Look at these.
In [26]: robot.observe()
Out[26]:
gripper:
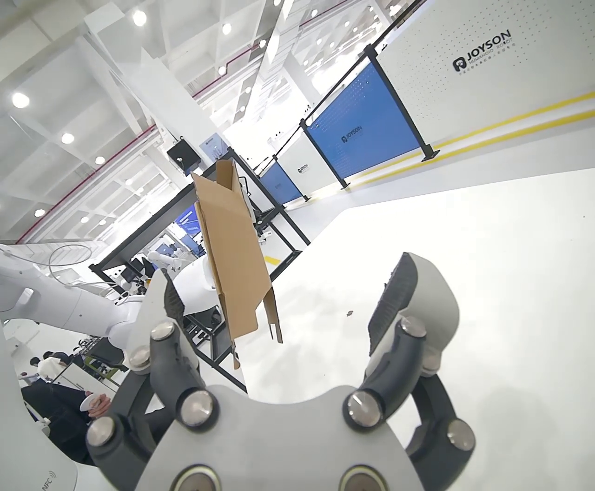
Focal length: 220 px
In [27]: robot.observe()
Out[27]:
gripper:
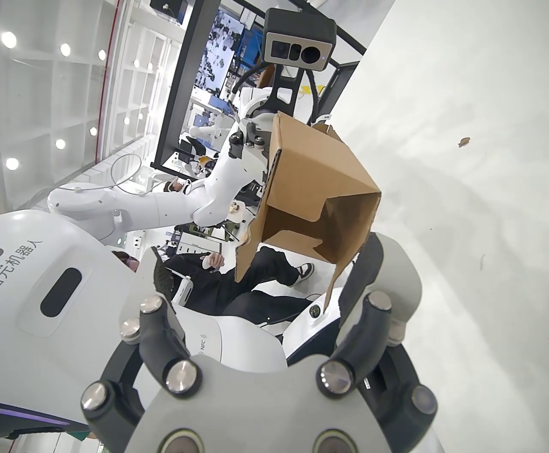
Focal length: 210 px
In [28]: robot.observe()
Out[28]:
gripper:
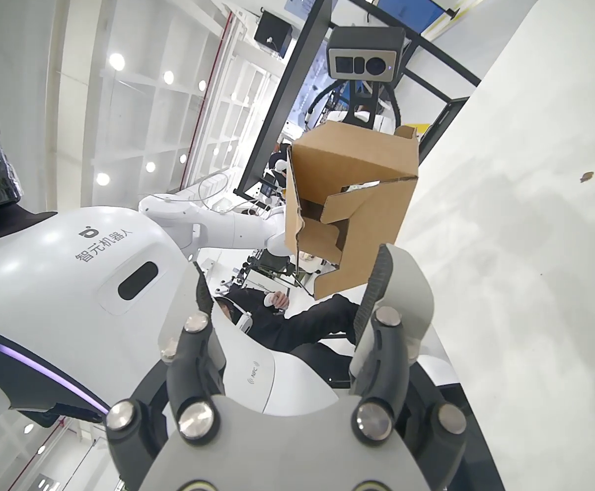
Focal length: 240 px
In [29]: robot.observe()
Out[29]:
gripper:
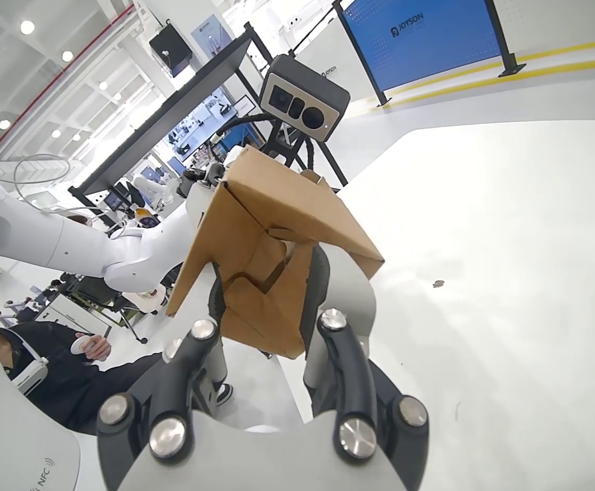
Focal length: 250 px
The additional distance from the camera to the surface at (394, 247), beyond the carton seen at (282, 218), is 1.0 feet.
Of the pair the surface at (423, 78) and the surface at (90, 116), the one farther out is the surface at (90, 116).
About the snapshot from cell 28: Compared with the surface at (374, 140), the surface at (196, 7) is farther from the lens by 11.1 feet.
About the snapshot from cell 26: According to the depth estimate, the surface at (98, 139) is 13.7 feet from the camera.
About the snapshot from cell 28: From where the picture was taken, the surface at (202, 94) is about 15.6 feet away.
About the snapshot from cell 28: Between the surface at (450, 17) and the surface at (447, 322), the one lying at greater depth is the surface at (450, 17).
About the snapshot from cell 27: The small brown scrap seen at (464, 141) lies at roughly 0.8 feet from the camera.
